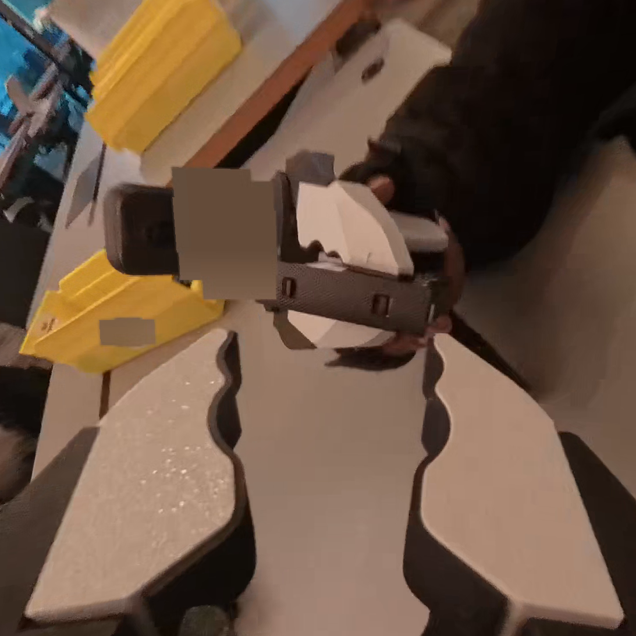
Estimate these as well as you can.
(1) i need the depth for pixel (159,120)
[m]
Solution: That's 0.871 m.
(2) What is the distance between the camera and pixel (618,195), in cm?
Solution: 30.8 cm or so.
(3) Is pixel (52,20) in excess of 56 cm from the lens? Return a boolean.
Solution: true
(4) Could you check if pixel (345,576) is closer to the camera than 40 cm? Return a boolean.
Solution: true
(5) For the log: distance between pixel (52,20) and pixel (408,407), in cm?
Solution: Just about 148.1 cm.
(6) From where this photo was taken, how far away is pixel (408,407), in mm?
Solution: 323 mm or so.
